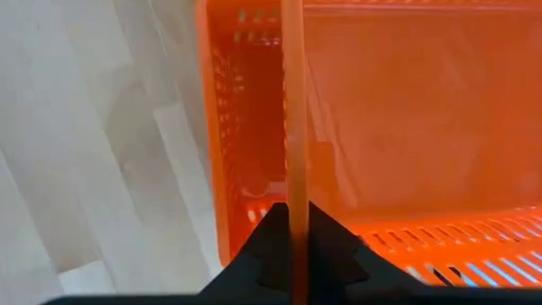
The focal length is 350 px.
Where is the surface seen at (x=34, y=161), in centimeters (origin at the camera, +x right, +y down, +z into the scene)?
(-22.0, 0.8, 30.6)

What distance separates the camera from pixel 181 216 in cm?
33.7

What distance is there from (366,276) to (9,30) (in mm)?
362

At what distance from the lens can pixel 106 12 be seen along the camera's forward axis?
11.98 inches

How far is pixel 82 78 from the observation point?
306 mm

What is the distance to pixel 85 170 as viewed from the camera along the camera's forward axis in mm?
315

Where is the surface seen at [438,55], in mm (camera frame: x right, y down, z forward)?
(107, -62, 227)

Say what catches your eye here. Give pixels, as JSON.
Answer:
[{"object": "orange basket", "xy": [425, 109]}]

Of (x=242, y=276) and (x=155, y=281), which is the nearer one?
(x=242, y=276)

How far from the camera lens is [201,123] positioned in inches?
12.96

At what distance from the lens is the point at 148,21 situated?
0.31 metres

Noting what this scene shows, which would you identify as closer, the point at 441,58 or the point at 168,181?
the point at 441,58

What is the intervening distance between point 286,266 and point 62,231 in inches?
12.98

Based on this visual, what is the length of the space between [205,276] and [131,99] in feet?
0.63

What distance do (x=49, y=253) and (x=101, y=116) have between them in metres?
0.14

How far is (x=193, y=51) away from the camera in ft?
1.06

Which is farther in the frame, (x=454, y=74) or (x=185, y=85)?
(x=185, y=85)

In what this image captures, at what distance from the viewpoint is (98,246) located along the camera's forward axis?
0.33 metres
